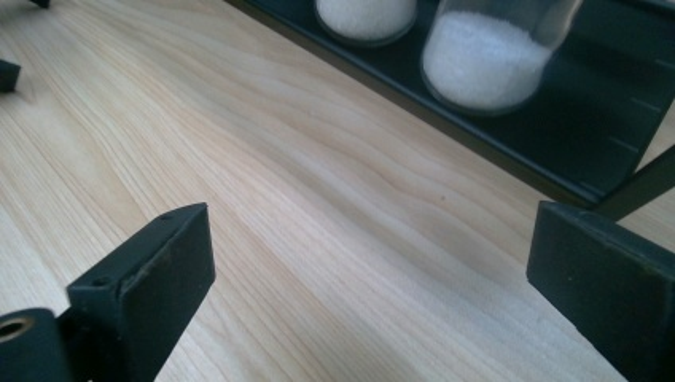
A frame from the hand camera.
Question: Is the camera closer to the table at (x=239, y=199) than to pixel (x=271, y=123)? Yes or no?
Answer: Yes.

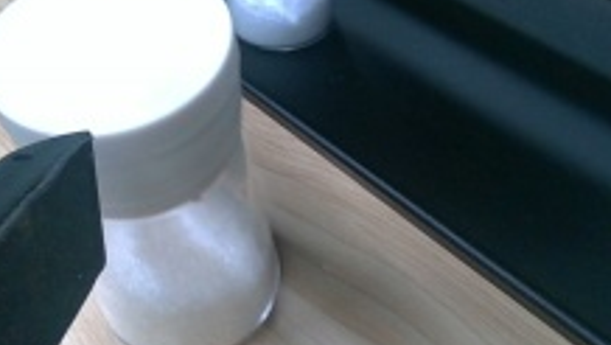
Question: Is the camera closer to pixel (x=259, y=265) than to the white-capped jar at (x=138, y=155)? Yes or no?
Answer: No.

